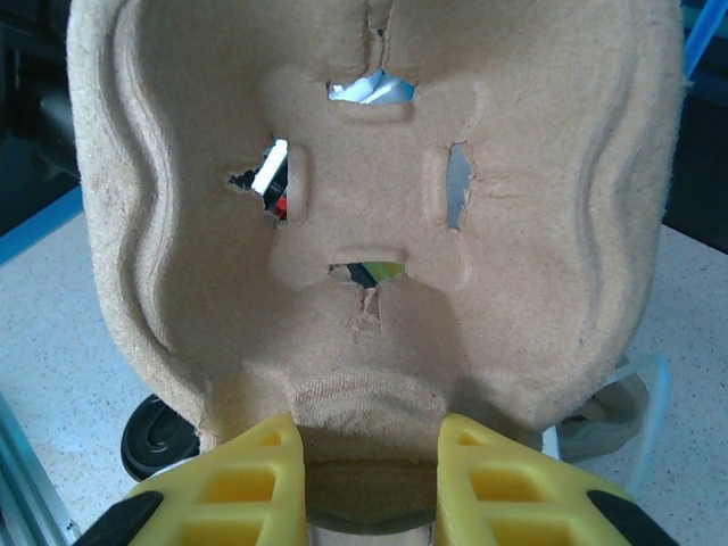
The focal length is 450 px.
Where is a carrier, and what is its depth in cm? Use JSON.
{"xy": [364, 171], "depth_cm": 11.1}
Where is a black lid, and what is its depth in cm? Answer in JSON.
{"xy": [154, 437], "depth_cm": 38.1}
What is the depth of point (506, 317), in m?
0.096
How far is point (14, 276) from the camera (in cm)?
63.6
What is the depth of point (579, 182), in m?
0.079
